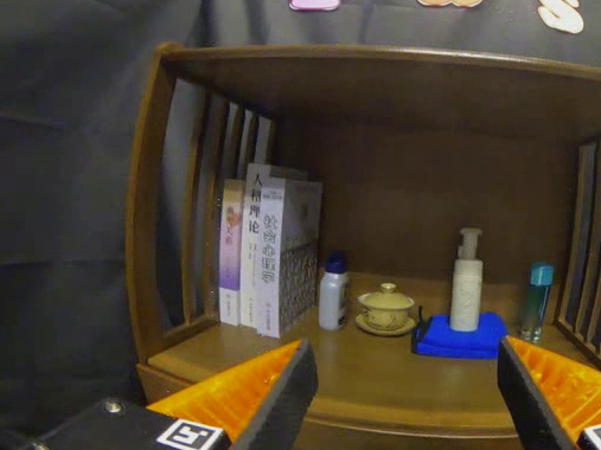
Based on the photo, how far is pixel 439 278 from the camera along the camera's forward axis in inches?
24.14

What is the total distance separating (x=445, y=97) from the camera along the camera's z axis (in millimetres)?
380

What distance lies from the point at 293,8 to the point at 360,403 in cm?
117.5

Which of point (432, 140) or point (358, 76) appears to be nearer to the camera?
point (358, 76)

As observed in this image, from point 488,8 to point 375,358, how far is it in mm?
1124

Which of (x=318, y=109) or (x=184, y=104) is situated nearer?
(x=318, y=109)

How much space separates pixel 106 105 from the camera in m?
0.90

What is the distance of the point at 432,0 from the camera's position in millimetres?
931

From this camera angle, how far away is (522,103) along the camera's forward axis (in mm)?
347

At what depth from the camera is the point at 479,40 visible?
90.2 cm

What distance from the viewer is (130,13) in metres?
0.88

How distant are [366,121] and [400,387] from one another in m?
0.44

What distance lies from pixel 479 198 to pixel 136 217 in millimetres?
504

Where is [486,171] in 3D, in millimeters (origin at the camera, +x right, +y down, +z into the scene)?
(299, -98, 572)

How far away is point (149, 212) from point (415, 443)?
0.36 meters

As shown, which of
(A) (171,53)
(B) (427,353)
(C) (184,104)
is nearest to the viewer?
(A) (171,53)

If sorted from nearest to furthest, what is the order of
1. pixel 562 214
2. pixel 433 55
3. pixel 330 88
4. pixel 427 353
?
1. pixel 433 55
2. pixel 330 88
3. pixel 427 353
4. pixel 562 214

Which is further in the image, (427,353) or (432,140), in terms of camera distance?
(432,140)

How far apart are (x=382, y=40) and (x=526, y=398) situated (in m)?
1.11

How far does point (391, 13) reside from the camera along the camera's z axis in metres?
0.96

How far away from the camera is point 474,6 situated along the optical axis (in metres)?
0.90

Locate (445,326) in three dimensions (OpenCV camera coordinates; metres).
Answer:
(0.205, 0.179, 0.535)

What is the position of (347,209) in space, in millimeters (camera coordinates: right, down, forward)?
(80, -31, 655)
